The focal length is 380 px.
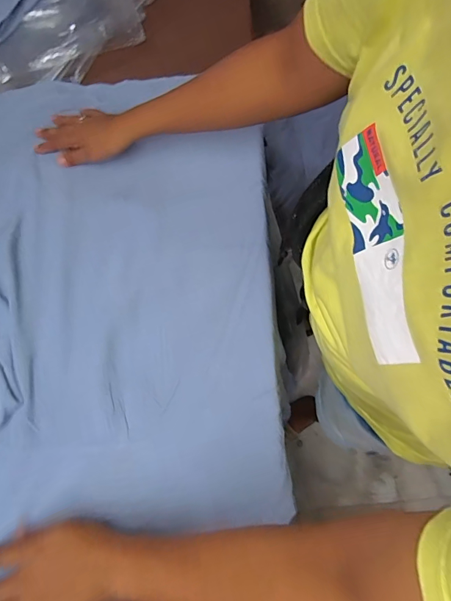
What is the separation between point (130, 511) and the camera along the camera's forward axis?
396 millimetres

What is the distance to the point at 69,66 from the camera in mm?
564

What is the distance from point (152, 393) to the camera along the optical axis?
44.9cm

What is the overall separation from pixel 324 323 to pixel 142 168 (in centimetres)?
33.1

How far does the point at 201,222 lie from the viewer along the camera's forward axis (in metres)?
0.51

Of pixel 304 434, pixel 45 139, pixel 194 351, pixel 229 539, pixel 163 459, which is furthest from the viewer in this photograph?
pixel 304 434

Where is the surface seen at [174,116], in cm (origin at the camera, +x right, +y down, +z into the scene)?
(-6.4, -22.4, 44.4)

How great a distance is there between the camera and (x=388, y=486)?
1.28 m

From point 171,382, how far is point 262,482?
0.15 metres

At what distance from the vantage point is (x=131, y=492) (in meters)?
0.40

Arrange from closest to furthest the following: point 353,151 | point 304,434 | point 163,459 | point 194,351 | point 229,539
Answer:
point 353,151 < point 229,539 < point 163,459 < point 194,351 < point 304,434

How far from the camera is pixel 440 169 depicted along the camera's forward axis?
0.667ft

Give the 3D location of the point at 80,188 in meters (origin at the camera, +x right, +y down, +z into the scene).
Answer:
(-0.205, -0.158, 0.511)

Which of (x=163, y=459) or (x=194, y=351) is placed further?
(x=194, y=351)

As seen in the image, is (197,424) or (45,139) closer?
(197,424)

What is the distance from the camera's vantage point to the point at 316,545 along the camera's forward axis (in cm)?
28.6

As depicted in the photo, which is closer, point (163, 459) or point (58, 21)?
point (163, 459)

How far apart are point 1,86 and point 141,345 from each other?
18.33 inches

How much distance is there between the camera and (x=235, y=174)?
0.52 meters

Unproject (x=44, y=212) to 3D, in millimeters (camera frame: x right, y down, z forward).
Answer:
(-249, -121, 493)

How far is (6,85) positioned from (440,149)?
2.069 feet

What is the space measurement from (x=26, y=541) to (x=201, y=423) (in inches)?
8.13

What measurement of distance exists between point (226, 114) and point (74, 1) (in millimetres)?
412
